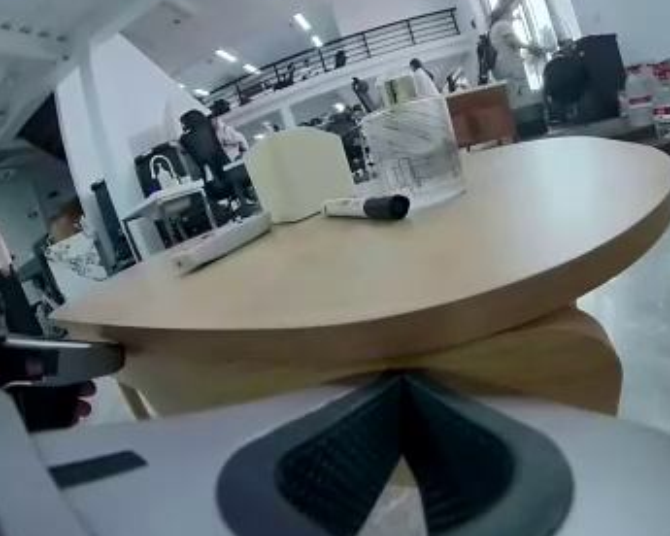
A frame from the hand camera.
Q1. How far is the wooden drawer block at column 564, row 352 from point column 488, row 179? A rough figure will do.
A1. About 17 centimetres

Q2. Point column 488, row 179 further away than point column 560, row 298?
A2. Yes

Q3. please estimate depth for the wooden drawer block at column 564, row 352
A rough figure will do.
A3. About 8 centimetres

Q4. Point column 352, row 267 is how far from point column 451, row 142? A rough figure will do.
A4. About 12 centimetres

